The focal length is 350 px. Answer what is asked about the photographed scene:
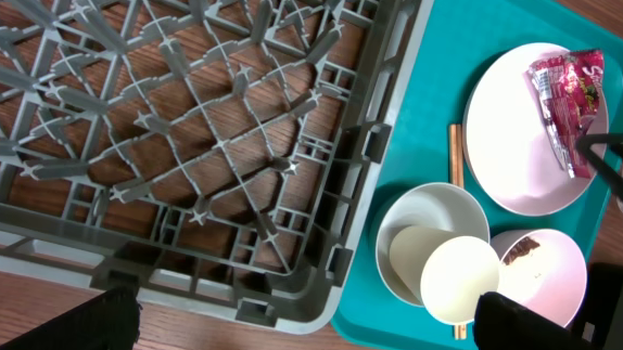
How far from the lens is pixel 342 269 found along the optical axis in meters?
0.261

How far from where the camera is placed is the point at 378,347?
1.182 feet

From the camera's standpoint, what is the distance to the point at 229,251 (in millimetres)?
326

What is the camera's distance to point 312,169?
34.1 cm

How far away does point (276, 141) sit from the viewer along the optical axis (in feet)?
1.096

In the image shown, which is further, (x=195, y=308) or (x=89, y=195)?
(x=89, y=195)

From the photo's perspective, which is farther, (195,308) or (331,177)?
(331,177)

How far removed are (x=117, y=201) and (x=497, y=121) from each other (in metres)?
0.388

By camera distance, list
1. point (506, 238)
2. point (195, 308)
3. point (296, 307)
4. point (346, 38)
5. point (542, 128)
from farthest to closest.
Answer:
point (542, 128) → point (506, 238) → point (346, 38) → point (296, 307) → point (195, 308)

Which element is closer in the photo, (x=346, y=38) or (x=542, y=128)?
(x=346, y=38)

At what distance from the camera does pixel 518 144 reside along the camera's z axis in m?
0.394

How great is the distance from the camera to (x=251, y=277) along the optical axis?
0.319 metres

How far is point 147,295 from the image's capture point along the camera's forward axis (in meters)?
0.224

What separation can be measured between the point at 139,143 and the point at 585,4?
51.3 centimetres

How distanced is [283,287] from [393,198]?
0.139 m

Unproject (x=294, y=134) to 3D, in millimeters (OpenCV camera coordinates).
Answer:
(-16, -38, 338)

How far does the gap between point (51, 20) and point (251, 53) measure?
0.155m

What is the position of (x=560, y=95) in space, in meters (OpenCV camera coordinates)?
(0.273, -0.087, 0.386)

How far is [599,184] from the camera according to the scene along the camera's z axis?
16.77 inches

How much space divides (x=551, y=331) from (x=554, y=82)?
406 millimetres

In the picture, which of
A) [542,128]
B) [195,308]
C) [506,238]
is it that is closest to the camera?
[195,308]

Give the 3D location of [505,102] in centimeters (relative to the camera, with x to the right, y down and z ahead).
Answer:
(21.1, -7.9, 38.6)

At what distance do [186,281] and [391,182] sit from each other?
0.719ft
